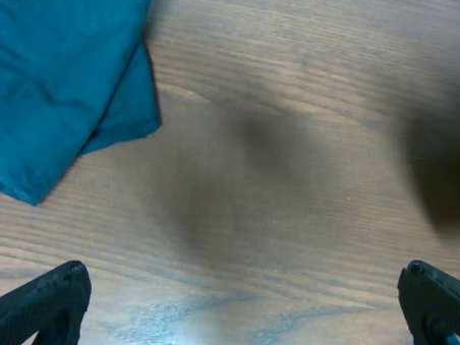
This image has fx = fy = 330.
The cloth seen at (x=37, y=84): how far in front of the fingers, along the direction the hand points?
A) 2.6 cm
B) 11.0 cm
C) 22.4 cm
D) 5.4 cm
C
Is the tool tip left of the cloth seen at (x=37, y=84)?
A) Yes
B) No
B
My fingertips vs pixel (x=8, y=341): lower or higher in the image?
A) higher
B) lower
A
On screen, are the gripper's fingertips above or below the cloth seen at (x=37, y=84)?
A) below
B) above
A
